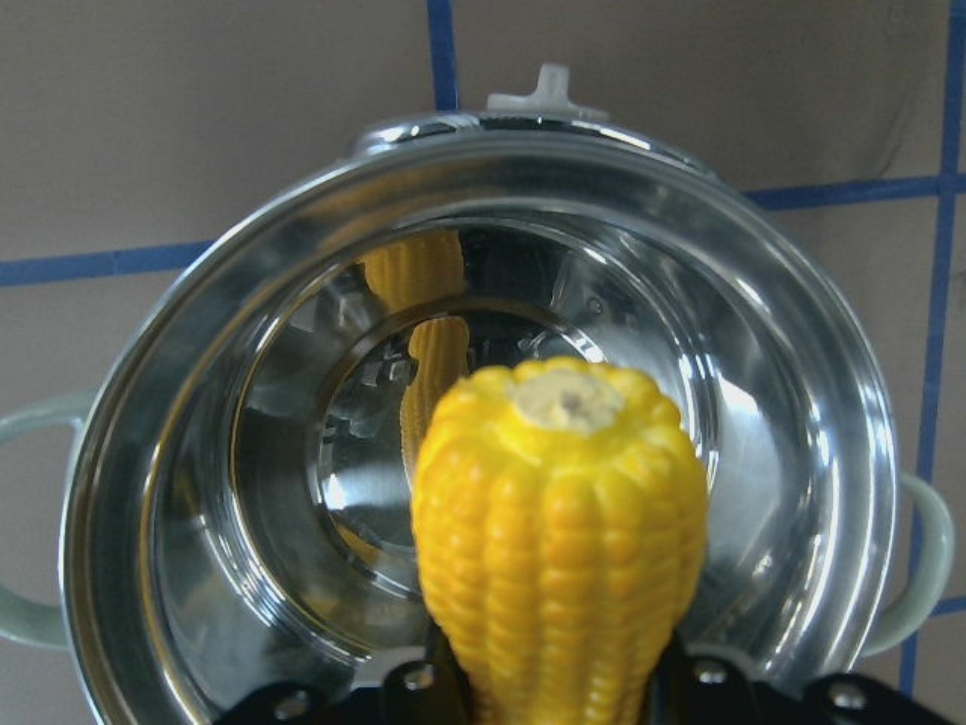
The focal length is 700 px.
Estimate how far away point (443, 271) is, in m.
0.248
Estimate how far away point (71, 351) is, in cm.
29.5
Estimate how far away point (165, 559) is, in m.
0.206
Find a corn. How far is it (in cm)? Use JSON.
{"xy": [562, 491], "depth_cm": 9.8}
